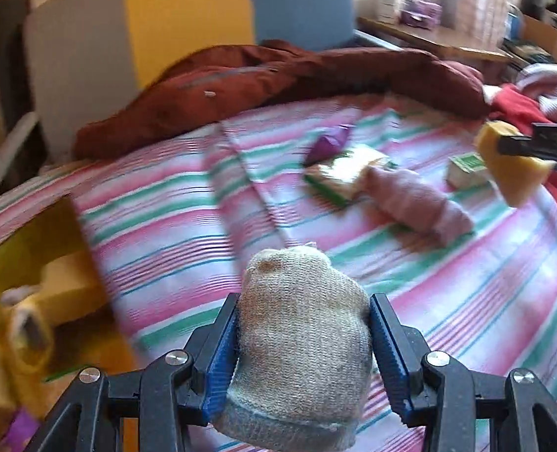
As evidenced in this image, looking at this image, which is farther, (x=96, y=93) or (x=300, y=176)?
(x=96, y=93)

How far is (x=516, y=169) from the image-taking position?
0.671ft

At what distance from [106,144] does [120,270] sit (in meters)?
0.203

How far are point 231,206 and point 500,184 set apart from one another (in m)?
0.266

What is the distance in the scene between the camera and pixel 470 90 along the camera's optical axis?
38.8cm

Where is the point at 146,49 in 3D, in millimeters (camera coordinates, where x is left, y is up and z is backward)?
(395, 505, -715)

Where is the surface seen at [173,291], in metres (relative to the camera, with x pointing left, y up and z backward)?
(0.087, -0.053, -0.236)

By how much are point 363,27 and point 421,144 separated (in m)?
1.010

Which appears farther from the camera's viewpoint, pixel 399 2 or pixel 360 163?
pixel 399 2

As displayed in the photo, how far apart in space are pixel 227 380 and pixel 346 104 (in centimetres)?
45.6

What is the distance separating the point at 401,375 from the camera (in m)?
0.070

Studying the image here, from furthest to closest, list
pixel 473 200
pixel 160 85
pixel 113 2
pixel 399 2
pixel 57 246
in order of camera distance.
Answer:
pixel 399 2
pixel 113 2
pixel 160 85
pixel 473 200
pixel 57 246

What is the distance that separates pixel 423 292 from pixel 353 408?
0.163 metres

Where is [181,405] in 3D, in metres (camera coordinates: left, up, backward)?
(0.025, -0.045, -0.064)

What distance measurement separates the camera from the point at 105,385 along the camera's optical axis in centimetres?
6.7

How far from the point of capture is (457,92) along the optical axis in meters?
0.398

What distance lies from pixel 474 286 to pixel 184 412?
0.248 metres

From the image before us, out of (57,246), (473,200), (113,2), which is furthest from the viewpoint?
(113,2)

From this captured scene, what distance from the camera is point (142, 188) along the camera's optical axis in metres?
0.329

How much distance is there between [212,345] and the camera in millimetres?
84

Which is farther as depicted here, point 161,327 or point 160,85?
point 160,85

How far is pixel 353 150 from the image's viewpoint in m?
0.333

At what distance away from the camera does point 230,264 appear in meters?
0.264
